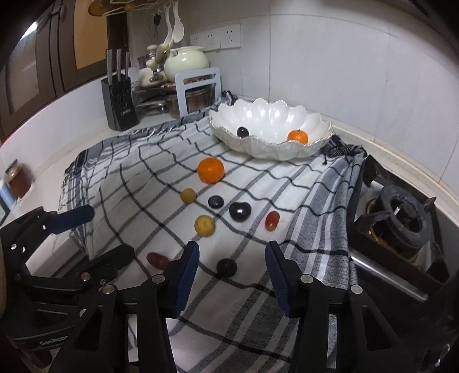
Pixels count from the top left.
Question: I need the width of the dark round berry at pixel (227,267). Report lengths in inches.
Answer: About 0.9 inches, judging by the image.

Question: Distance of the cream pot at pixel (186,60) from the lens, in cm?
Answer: Roughly 42.7 centimeters.

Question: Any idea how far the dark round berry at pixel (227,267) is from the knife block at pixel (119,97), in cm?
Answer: It comes to 64.4 centimeters.

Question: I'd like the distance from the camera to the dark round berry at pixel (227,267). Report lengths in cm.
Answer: Its depth is about 17.8 centimeters.

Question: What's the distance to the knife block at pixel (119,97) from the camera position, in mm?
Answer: I'd say 457 millimeters.

